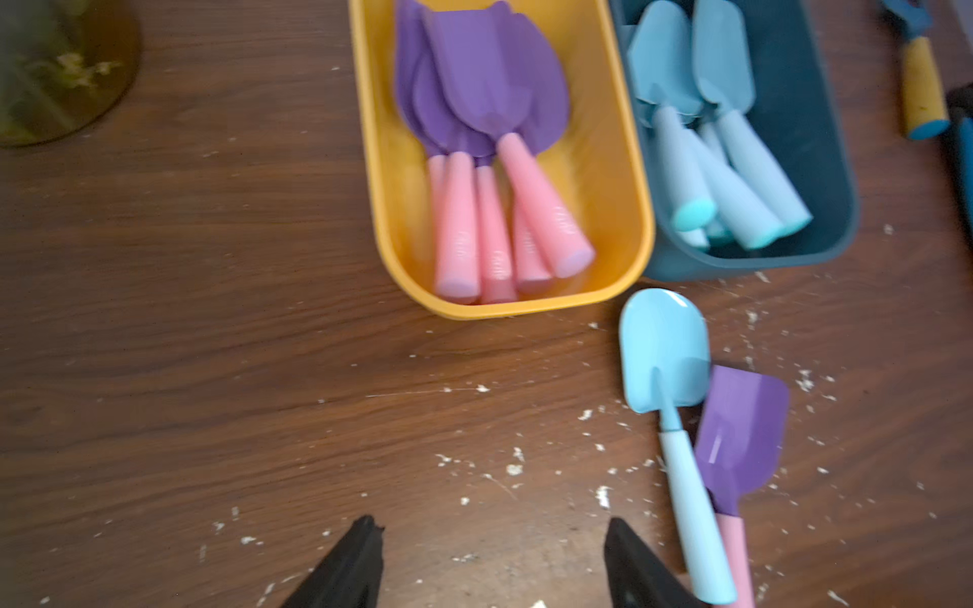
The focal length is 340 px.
To slide the purple shovel at (745, 408) away from the centre of the photo, which side of it should I push, left or right?
A: left
B: right
A

Rotating the image by a half turn, which half holds the purple shovel at (745, 408), left or right?
A: left
B: right
A

